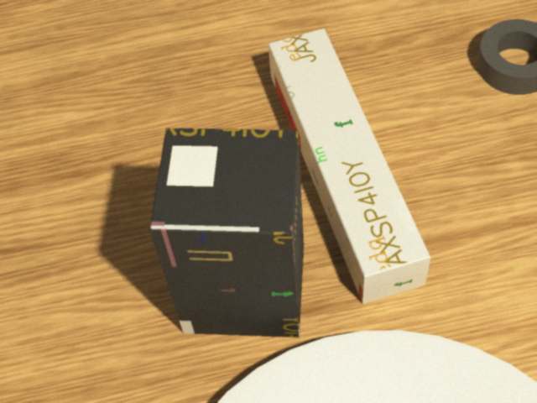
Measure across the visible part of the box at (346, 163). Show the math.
Physical size ≈ 5.0 cm
Edge pixels: (312, 177), (380, 150)
Apparent size = √((380 - 312)² + (177 - 150)²) = 73 px
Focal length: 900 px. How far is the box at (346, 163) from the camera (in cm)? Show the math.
Distance from the camera = focal length · physical size / apparent size = 900 · 5.0 / 73 = 61.6 cm
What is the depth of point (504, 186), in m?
0.611
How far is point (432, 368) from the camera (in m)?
0.530
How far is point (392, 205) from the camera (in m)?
0.564
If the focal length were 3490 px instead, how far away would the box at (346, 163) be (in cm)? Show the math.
Distance from the camera = focal length · physical size / apparent size = 3490 · 5.0 / 73 = 239.0 cm
